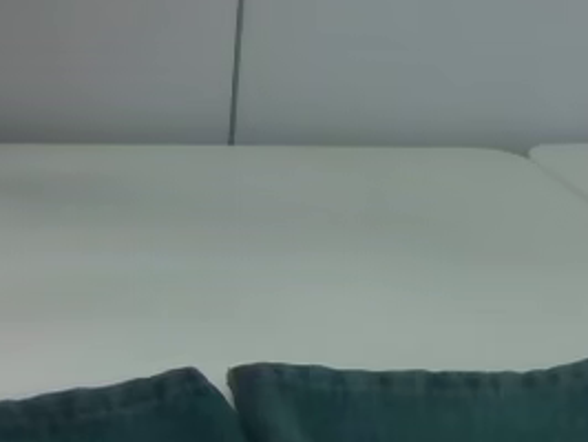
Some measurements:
Question: Work out how far point column 235, row 197 is from the camera's viewpoint. Tell me briefly.
Answer: Roughly 76.9cm.

Question: i need the depth for point column 107, row 204
Answer in a sentence.
Answer: It's 73.8cm away.

Question: how far past point column 226, row 348 is point column 202, row 213, depth-wise
Answer in a sentence.
Answer: Depth difference is 15.8cm.

Question: depth of point column 491, row 162
Answer in a sentence.
Answer: It's about 88.4cm away.

